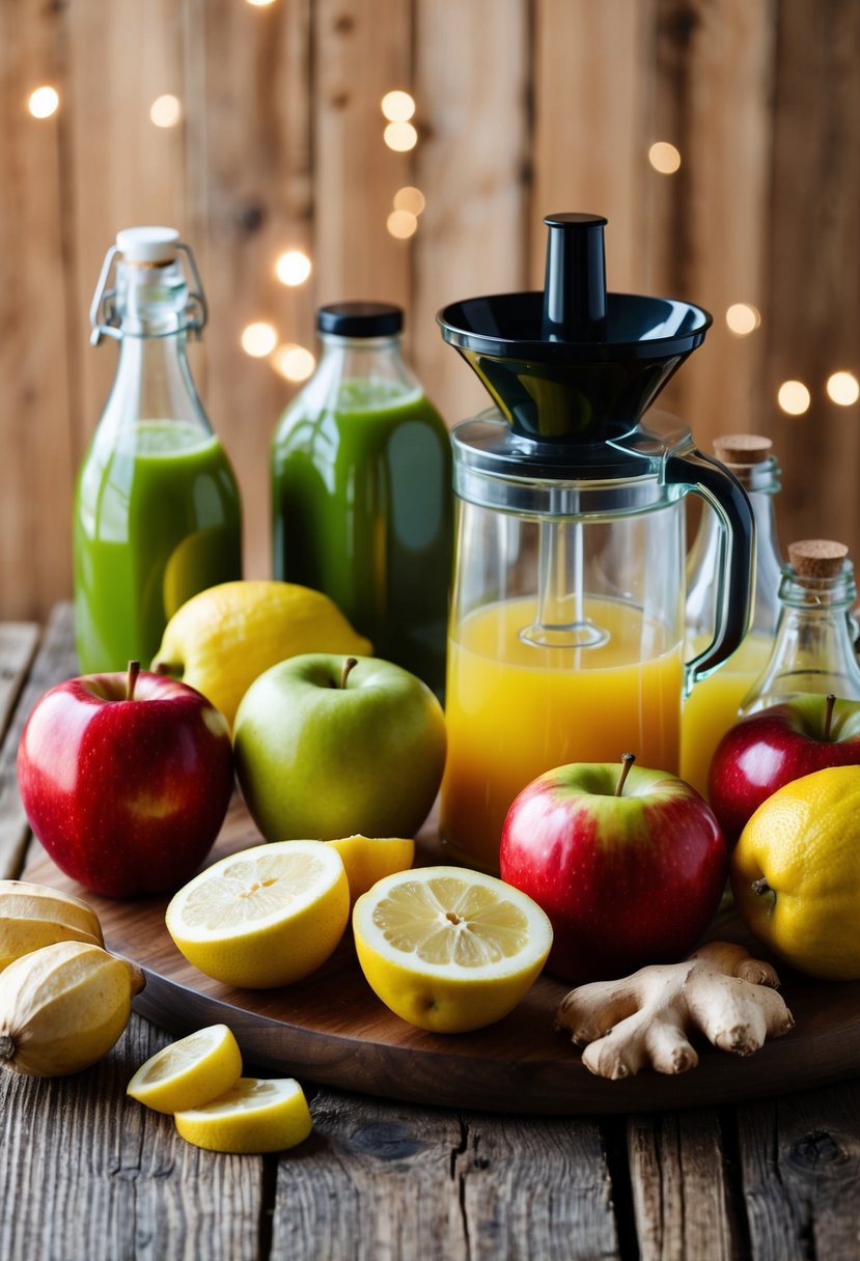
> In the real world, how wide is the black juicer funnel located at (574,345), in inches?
3.8 inches
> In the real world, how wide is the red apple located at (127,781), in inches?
3.3 inches
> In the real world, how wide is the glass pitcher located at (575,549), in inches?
4.6 inches
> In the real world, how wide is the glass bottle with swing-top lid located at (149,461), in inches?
2.5 inches
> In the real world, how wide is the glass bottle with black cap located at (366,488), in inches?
3.1 inches
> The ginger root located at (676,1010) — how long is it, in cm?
7.6 centimetres
